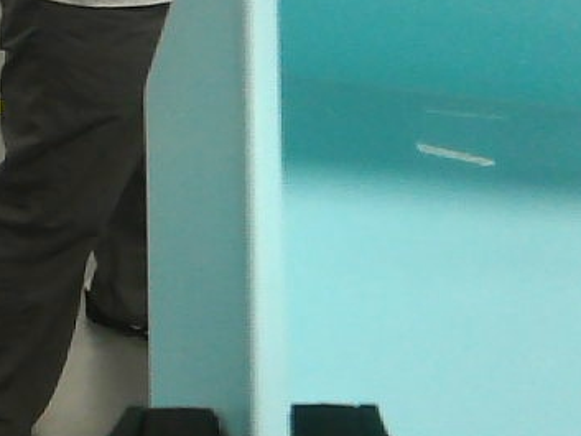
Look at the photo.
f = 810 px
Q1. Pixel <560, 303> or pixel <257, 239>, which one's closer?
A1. Pixel <257, 239> is nearer.

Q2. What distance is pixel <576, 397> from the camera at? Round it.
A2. About 9 inches.

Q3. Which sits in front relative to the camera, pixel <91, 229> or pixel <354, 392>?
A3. Pixel <354, 392> is closest.

